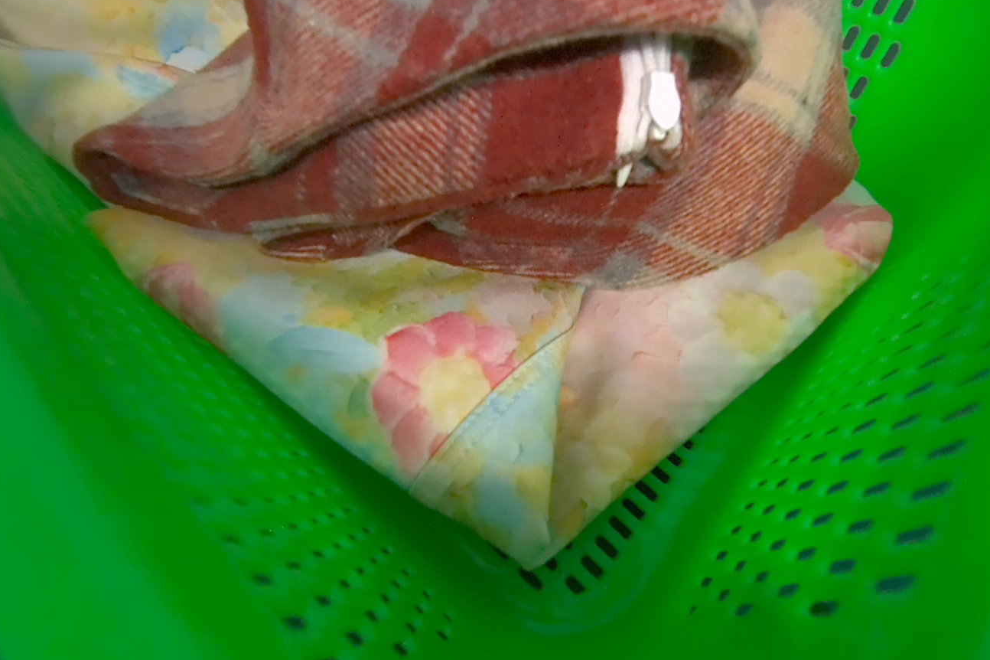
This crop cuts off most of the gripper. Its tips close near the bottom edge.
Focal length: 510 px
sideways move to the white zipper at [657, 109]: right 2 cm
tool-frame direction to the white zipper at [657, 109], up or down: up
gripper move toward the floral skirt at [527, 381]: left 0 cm, then up 2 cm, then forward 5 cm
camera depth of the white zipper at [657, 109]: 9 cm
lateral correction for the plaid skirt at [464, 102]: left
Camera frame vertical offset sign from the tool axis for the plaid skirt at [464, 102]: up
